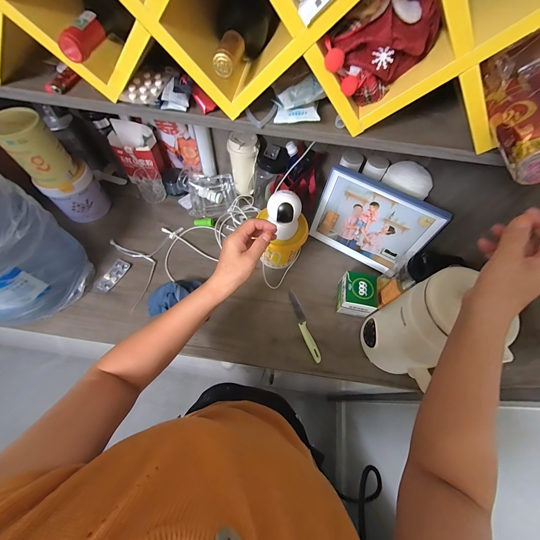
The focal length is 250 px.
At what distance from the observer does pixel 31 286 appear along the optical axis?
52.1 centimetres

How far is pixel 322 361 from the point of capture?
1.894ft

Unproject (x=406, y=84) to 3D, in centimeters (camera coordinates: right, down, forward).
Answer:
(18.2, -24.7, 32.7)

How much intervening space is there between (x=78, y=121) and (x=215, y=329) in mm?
732

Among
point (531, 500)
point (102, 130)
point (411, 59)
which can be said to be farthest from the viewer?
point (102, 130)

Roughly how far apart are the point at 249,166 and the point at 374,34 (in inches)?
17.64

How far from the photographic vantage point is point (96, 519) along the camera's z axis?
177mm

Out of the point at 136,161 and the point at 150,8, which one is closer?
the point at 150,8

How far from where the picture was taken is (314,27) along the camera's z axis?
0.886ft

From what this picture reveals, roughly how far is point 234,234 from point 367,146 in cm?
24.8

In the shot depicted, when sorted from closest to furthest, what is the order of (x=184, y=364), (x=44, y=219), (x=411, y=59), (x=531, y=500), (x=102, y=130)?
(x=411, y=59)
(x=531, y=500)
(x=44, y=219)
(x=102, y=130)
(x=184, y=364)

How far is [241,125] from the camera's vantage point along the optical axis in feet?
1.258

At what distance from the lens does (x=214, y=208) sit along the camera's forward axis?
764mm

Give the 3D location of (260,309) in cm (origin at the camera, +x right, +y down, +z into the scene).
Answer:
(-2.4, 10.5, 64.7)

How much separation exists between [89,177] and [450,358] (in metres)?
0.886

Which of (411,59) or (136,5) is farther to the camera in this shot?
(411,59)

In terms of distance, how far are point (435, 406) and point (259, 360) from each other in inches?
14.95

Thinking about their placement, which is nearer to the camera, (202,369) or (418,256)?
(418,256)

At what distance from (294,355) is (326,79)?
528 mm

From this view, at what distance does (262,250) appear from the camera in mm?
375

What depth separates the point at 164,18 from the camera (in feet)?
0.941

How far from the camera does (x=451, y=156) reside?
376 millimetres

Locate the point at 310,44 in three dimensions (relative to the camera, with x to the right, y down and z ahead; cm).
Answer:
(4.7, -26.1, 28.4)
